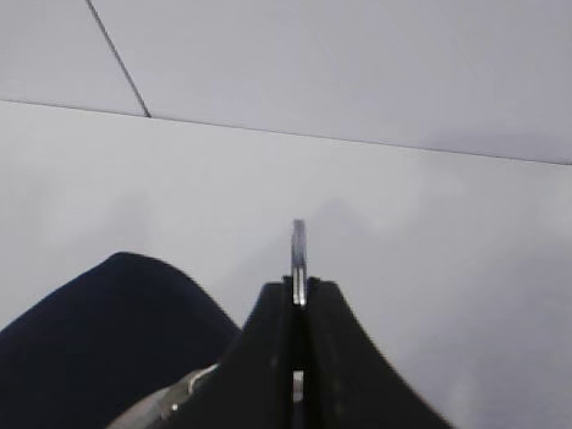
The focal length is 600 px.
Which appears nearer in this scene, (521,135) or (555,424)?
(555,424)

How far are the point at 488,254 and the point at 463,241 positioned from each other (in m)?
0.02

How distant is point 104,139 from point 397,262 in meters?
0.34

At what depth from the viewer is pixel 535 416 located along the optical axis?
336 mm

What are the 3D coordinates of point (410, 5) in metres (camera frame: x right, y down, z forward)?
(0.085, -0.143, 0.404)

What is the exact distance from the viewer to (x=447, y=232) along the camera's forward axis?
17.05 inches

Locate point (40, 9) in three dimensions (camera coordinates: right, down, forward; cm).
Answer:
(-23.2, -19.5, 57.4)

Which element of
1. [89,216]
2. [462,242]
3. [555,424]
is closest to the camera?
[555,424]

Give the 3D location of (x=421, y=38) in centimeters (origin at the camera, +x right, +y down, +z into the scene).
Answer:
(9.6, -12.5, 41.9)

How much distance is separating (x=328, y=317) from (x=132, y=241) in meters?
0.43

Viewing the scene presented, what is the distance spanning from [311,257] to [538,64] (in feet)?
0.68

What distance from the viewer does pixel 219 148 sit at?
56.2 centimetres

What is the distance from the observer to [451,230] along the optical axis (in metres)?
0.43

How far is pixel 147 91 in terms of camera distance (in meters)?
0.59

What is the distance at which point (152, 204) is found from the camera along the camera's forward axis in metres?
0.53

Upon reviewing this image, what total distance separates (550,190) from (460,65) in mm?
112

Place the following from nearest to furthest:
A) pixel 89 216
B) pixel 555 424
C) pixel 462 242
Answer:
pixel 555 424 → pixel 462 242 → pixel 89 216

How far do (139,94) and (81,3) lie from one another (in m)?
0.10

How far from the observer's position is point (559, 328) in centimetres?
36.6

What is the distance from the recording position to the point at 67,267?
50.9cm

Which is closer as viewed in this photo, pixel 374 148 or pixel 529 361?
pixel 529 361

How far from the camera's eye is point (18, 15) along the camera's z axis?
0.59 m

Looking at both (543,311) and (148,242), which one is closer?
(543,311)
